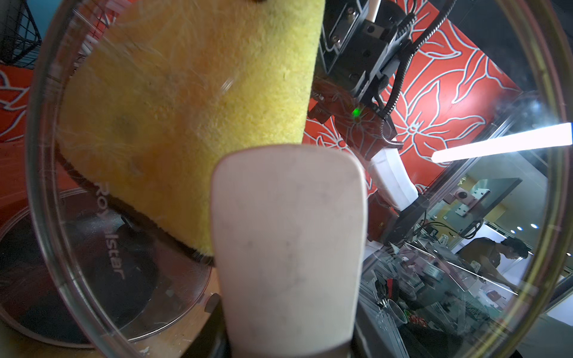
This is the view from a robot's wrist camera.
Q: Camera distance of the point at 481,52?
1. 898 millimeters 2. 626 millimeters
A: 2.
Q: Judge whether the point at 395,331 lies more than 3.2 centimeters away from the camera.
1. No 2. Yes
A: 2.
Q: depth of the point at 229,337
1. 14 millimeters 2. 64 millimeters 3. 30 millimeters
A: 2.
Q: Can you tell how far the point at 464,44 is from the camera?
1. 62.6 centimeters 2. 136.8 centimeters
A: 1.
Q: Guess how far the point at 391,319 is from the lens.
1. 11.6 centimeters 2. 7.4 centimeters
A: 2.
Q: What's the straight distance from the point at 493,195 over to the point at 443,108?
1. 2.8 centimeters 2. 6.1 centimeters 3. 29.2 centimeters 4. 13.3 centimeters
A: 3.
